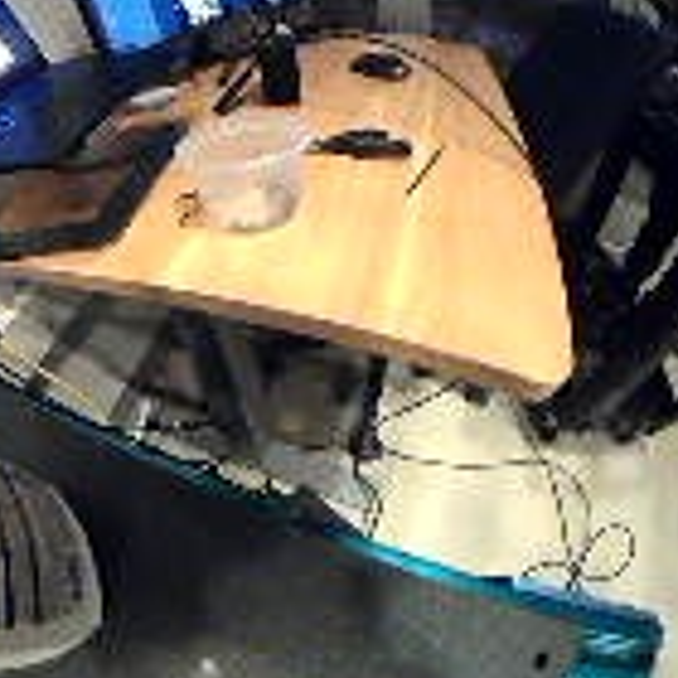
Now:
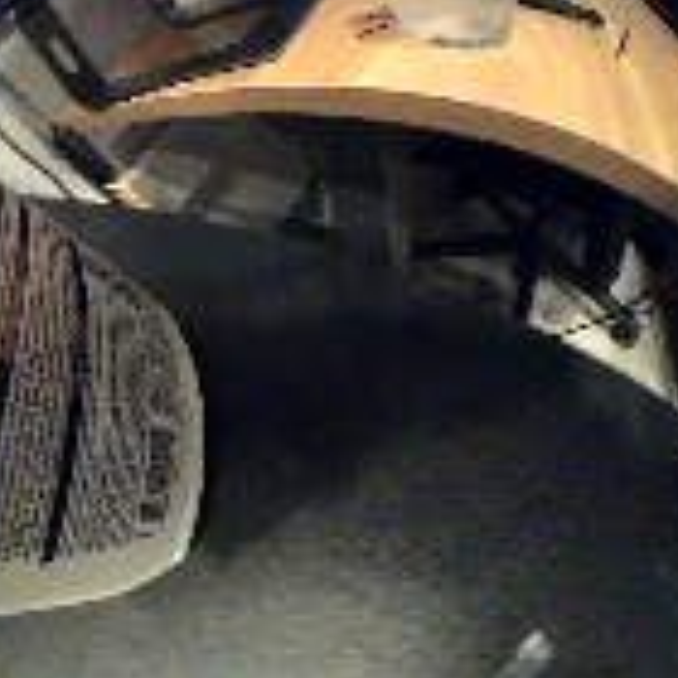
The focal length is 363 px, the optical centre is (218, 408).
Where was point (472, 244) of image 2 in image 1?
hidden
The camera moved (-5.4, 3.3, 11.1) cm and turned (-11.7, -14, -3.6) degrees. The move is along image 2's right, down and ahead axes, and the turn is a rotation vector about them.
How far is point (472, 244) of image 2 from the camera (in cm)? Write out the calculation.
Match in image 1: hidden, so can't triangulate
Depth ≈ 75.7 cm
